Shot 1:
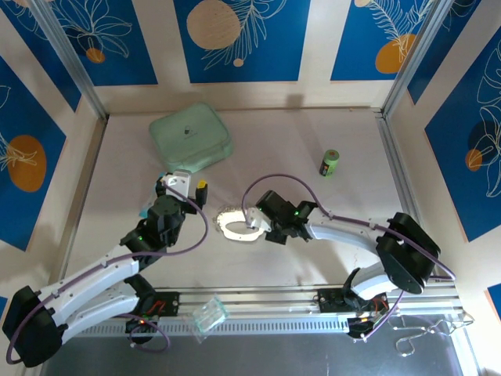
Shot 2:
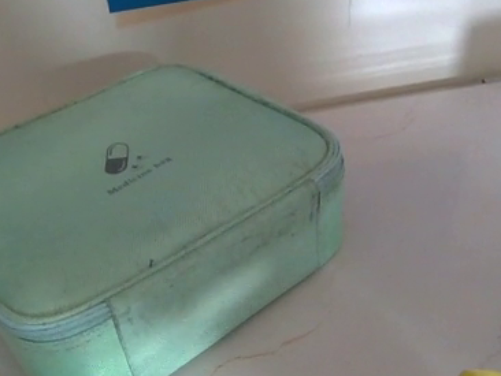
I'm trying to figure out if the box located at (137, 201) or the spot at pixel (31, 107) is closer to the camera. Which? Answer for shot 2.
The box located at (137, 201).
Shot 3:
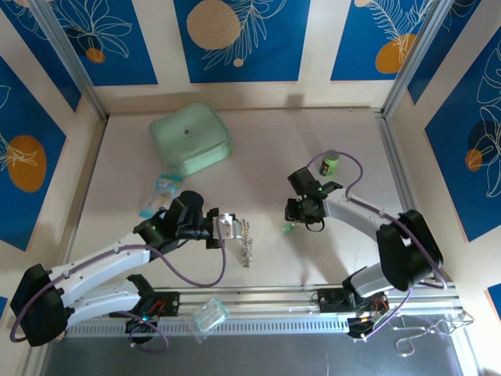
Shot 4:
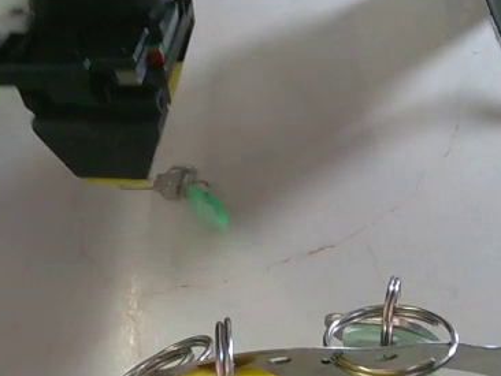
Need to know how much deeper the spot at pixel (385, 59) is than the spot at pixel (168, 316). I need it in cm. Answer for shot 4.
~5.5 cm.
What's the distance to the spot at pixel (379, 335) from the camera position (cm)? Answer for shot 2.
~35.7 cm.
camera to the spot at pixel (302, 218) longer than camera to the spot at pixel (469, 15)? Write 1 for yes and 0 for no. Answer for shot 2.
0
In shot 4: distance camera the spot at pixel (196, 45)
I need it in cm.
~40.1 cm.
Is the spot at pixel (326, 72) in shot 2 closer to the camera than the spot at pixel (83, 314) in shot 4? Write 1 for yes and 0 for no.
0
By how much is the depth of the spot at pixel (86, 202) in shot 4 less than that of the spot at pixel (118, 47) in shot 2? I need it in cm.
19.9 cm.
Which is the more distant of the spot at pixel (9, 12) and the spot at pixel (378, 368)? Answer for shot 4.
The spot at pixel (9, 12).
